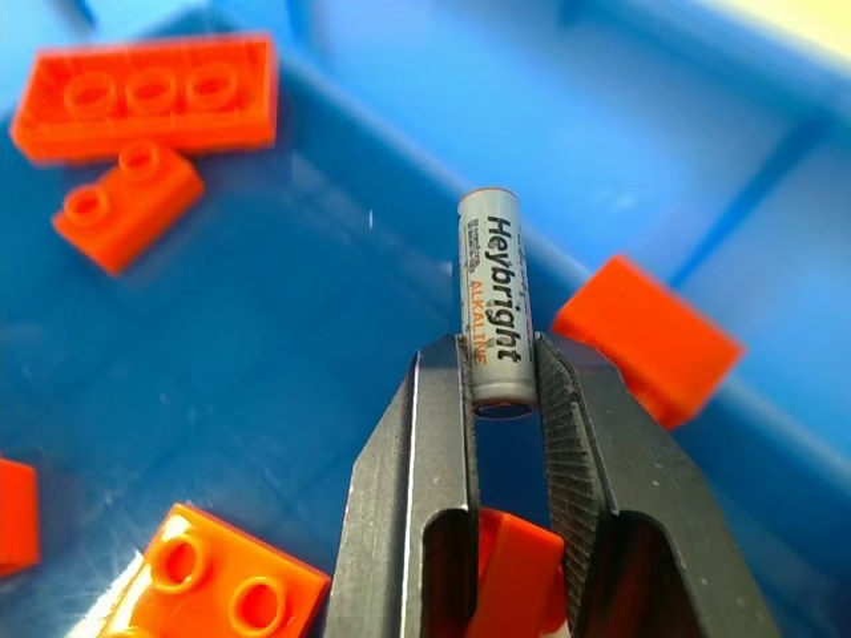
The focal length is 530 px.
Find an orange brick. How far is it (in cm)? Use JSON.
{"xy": [113, 218], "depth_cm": 12.1}
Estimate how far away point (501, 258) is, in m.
0.104
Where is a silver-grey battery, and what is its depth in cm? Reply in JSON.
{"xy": [495, 285], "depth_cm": 10.1}
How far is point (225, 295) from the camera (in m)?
0.124
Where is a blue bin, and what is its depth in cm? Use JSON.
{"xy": [222, 378], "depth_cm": 11.6}
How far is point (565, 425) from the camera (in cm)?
7.3
